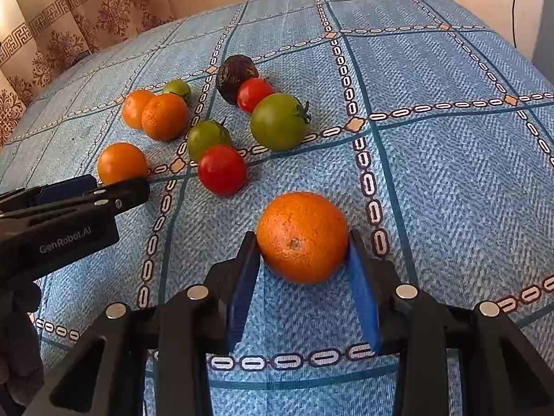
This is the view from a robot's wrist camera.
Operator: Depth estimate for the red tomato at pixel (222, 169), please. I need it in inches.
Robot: Approx. 6.0 inches
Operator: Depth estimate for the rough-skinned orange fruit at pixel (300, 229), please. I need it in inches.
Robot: Approx. 4.2 inches
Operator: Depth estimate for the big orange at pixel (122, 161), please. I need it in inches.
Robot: Approx. 6.5 inches
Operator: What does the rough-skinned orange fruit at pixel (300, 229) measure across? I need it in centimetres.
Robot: Approx. 3.8 centimetres
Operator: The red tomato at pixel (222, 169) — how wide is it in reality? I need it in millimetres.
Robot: Approx. 29 millimetres
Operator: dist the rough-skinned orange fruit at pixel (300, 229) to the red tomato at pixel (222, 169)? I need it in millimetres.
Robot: Approx. 68 millimetres
